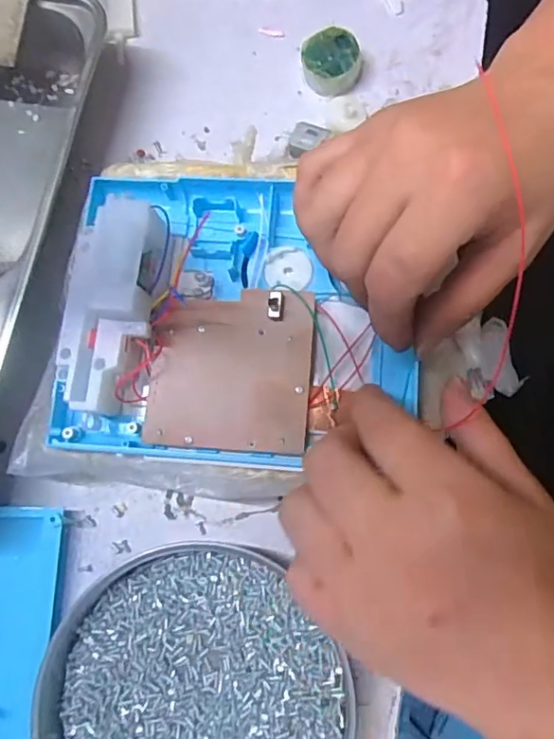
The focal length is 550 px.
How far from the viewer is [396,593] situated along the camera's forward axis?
0.562 ft

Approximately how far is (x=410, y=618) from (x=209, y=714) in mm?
146

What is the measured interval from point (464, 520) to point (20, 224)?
28.0cm

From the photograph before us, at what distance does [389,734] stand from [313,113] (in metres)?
0.324

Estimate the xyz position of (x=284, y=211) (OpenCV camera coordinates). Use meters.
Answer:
(0.004, -0.078, 0.269)

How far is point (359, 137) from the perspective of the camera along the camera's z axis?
0.214 metres

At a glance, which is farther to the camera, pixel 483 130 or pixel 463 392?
pixel 463 392

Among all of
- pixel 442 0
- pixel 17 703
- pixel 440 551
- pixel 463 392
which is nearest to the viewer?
pixel 440 551

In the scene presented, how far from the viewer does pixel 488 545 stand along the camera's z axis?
0.162 meters

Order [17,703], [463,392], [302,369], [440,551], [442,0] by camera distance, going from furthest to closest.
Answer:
[442,0] → [17,703] → [302,369] → [463,392] → [440,551]

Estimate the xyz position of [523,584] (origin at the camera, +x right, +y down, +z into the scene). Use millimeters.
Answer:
(73, 64, 161)

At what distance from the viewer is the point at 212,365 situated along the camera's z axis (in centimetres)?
25.9

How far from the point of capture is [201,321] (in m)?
0.260

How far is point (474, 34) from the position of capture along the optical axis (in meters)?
0.309

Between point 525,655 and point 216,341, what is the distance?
171 millimetres

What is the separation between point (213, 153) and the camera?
315 millimetres

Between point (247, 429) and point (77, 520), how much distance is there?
0.108m

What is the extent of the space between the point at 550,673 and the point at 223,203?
23.1 centimetres

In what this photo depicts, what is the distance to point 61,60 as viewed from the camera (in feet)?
1.062

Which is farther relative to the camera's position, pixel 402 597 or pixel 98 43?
pixel 98 43

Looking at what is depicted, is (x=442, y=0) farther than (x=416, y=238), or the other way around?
(x=442, y=0)

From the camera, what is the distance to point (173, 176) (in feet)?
0.897

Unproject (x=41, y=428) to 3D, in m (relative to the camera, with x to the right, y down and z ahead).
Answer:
(-0.107, 0.027, 0.265)
